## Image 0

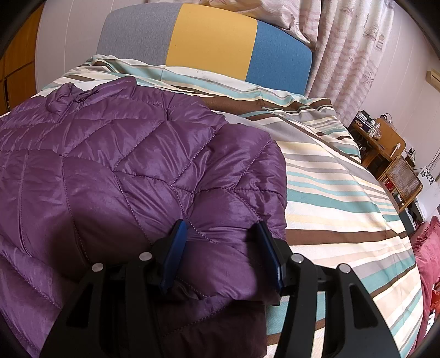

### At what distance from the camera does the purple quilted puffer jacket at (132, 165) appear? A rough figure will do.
about 120 millimetres

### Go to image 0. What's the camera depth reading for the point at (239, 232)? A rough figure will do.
about 107 millimetres

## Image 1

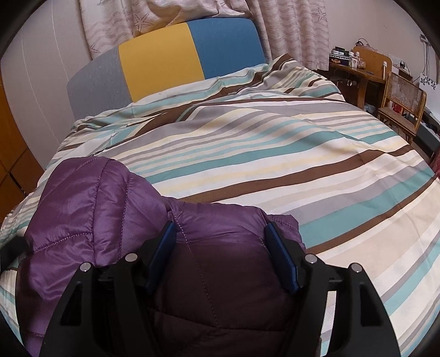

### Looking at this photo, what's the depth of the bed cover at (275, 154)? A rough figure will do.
about 208 millimetres

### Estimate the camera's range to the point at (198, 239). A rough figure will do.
about 121 millimetres

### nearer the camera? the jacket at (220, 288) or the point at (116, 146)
the jacket at (220, 288)

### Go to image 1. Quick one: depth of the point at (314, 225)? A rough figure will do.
about 133 millimetres

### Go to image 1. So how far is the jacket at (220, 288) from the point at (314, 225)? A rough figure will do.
about 99 millimetres

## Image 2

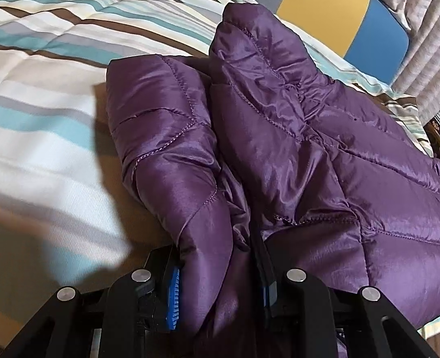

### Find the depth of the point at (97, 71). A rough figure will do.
about 176 millimetres

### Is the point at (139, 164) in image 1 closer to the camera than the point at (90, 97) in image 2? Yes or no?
no

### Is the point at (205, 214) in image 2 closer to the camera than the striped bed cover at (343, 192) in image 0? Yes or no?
yes

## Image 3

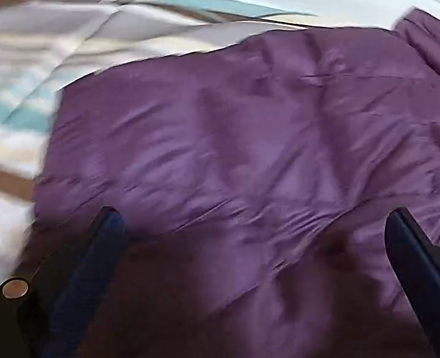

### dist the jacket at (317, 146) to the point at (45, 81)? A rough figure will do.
about 198 millimetres

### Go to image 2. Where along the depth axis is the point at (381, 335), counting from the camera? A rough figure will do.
about 48 millimetres

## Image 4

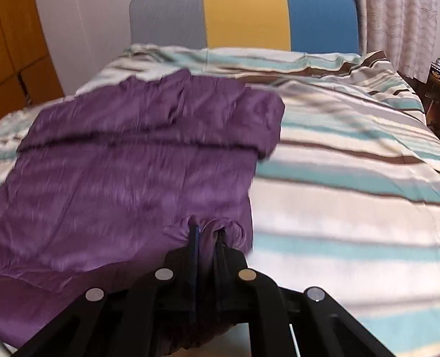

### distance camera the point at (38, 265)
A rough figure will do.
about 163 millimetres

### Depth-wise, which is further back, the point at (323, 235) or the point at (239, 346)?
the point at (323, 235)

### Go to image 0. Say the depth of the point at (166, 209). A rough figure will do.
about 109 millimetres

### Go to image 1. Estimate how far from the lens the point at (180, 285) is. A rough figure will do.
about 89 millimetres

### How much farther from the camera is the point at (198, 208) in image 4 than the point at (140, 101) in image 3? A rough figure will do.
52 millimetres

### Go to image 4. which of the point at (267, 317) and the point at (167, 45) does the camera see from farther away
the point at (167, 45)

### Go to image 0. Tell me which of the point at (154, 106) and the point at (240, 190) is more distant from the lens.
the point at (154, 106)

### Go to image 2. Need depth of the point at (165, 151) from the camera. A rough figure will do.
about 114 millimetres

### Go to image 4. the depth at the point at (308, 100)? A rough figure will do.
about 404 millimetres

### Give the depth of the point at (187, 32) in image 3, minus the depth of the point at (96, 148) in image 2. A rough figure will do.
140 millimetres

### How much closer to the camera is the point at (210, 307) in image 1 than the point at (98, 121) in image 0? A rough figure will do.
60 millimetres

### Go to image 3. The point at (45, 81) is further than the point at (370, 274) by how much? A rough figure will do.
about 109 millimetres

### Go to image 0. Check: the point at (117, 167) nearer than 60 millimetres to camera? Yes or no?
no

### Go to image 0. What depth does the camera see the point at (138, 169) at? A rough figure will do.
about 120 millimetres

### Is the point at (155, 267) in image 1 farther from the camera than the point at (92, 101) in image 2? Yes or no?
no

